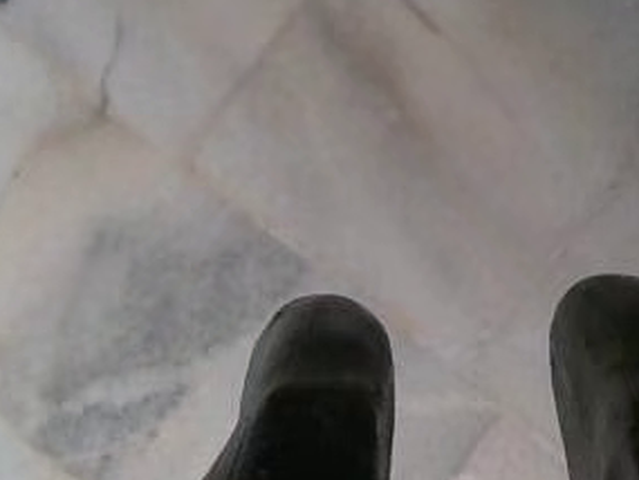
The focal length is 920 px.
Using depth, how far is the spot at <173, 12> from the spot at <180, 72>? Measure in cm. Just the number.
5.1
Using depth, how far is the spot at <218, 317> from the spot at <449, 178>? Measure in cm. Just the number.
20.4
Using depth, how far is the spot at <72, 28> from the spot at <205, 70>? Measure in cm. Just the number.
12.6
How far off is the spot at <469, 303> from whoever took this picture? Measure in cm. Just the number.
66.7
